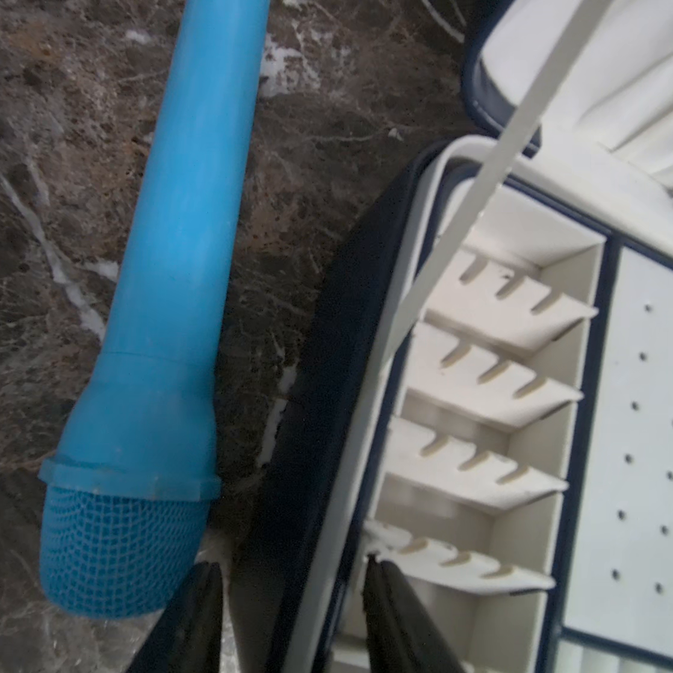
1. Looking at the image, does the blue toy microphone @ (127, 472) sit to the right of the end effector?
No
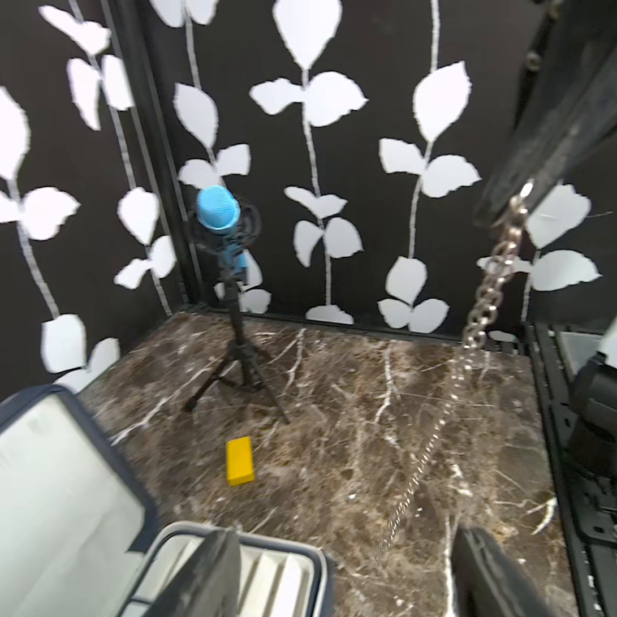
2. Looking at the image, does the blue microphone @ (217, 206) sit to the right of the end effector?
No
